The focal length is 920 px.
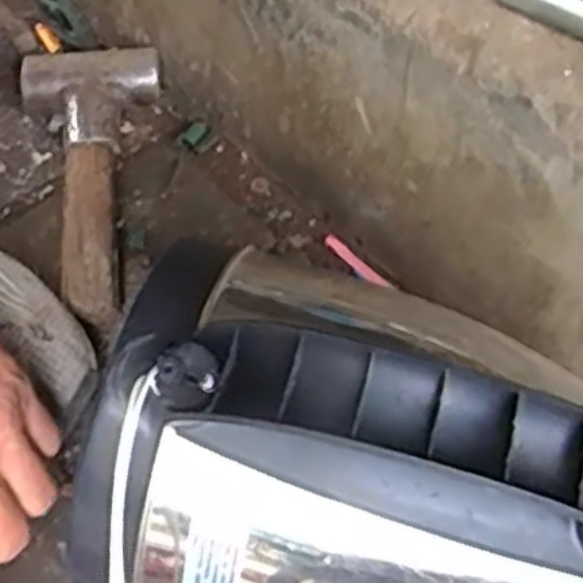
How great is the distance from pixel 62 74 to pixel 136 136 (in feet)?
0.212

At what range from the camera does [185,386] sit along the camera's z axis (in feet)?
1.079

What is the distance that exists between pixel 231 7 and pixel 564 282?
0.802 ft

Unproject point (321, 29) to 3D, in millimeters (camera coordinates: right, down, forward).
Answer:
(16, -141, 477)

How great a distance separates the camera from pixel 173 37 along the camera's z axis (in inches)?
23.63

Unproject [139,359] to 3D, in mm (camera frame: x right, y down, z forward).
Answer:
(-55, 23, 338)

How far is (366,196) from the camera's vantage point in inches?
21.10

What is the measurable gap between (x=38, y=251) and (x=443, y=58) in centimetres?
27.2

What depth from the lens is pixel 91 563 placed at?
0.367 m

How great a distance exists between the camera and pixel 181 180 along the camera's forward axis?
592mm

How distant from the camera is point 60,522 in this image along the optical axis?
46.8 cm

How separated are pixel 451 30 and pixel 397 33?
0.091ft

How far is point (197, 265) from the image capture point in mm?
394

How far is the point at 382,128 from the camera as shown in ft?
1.605

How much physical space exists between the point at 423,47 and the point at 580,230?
0.112m

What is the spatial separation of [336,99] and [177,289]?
0.179 metres

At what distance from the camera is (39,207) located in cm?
57.7

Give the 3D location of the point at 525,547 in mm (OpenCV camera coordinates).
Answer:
(79, 85, 330)
